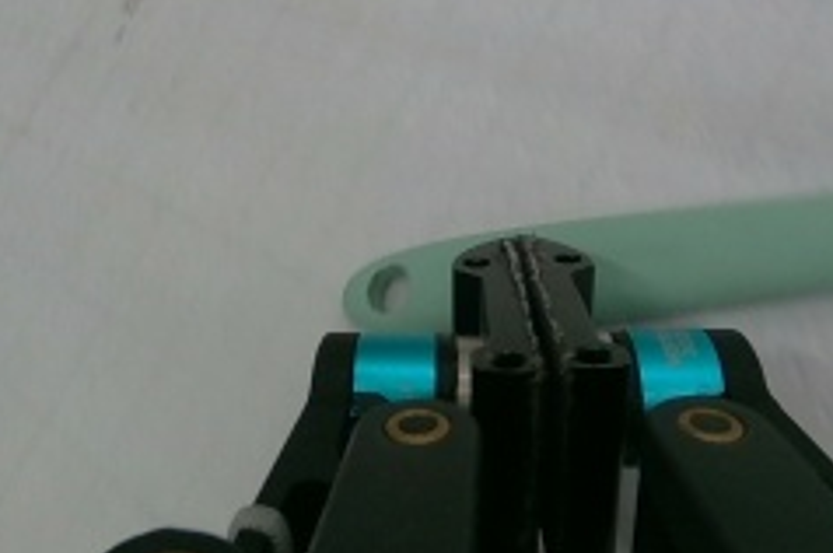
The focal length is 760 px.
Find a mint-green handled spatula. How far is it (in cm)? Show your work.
Location: (698, 257)
Endpoints: (758, 203), (768, 294)
Size in the image = sqrt((768 - 758)^2 + (294 - 203)^2) = 92 px
True size: about 1.2 cm
Depth = focal length * true size / size in the image = 760 * 1.2 / 92 = 9.9 cm
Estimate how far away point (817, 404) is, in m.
0.091
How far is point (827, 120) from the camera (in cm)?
10.1
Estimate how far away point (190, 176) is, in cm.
15.0
